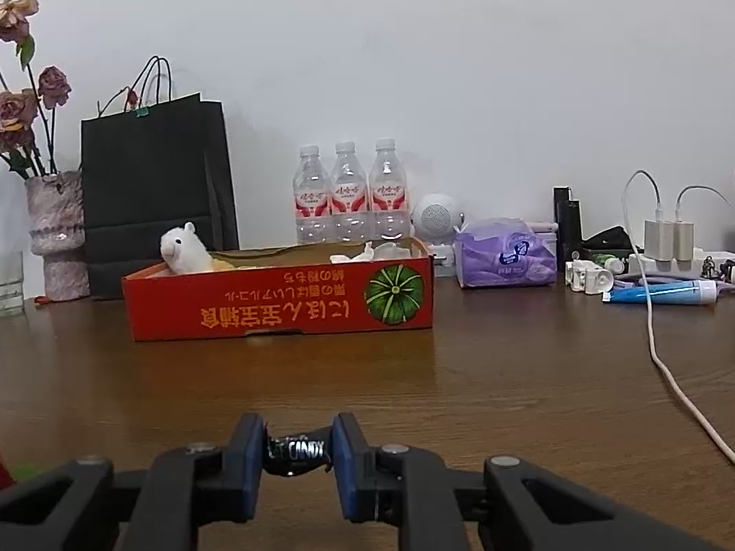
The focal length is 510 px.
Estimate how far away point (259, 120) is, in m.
0.840
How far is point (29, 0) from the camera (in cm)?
59.9
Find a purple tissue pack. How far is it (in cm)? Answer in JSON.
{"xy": [495, 250], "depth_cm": 64.3}
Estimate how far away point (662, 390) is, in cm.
27.9
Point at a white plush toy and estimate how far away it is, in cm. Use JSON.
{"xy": [184, 253], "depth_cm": 61.8}
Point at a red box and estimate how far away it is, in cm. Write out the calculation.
Position in the image: (275, 290)
Edge pixels: (125, 299), (432, 283)
Apparent size = sqrt((432 - 125)**2 + (299 - 283)**2) = 307 px
Physical size ~ 31.5 cm
Distance from the camera = focal length * physical size / apparent size = 510 * 31.5 / 307 = 52.3 cm
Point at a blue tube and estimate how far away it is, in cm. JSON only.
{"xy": [689, 290], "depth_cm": 45.4}
